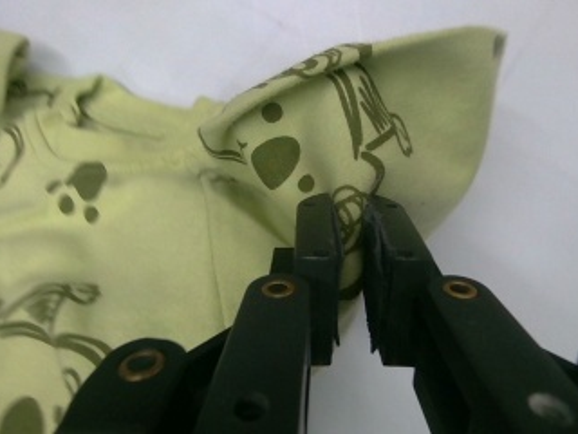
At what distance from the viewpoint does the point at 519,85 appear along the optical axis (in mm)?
192

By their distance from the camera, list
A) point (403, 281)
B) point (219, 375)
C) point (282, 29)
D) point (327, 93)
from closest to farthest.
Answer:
point (219, 375) < point (403, 281) < point (327, 93) < point (282, 29)

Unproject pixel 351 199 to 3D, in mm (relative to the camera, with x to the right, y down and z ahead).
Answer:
(18, -5, 113)

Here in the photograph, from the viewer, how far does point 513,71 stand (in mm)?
194

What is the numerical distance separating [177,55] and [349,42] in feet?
0.31

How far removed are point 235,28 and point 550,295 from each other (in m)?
0.21

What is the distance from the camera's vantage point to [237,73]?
0.21m

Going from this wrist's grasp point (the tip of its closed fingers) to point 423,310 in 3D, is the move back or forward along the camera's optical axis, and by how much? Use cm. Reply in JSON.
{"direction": "back", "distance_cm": 4.1}

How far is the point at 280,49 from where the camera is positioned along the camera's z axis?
0.693ft

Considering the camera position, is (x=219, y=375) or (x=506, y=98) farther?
(x=506, y=98)

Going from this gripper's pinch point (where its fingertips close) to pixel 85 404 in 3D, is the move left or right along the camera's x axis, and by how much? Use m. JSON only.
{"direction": "left", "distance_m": 0.043}

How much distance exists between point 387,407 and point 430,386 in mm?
107

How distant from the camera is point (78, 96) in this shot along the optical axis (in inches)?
8.13

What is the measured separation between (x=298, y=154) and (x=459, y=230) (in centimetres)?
9.9

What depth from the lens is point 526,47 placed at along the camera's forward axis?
19.7cm

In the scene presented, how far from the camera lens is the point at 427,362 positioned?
70 millimetres

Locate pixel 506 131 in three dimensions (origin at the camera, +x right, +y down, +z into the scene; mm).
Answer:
(108, -42, 186)

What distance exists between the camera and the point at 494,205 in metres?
0.18

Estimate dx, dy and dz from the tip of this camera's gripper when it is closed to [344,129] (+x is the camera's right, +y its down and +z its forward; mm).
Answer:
(0, -32, 1)

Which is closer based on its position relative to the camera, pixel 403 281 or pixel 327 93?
pixel 403 281

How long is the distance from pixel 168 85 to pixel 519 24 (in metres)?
0.19

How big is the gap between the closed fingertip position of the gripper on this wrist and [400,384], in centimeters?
8.8

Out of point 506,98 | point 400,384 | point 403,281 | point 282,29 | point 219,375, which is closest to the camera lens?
point 219,375

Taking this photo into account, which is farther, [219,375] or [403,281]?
[403,281]

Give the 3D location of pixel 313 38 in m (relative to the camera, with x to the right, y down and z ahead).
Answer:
(0.013, -0.096, 0.211)

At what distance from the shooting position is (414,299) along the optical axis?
0.247 feet
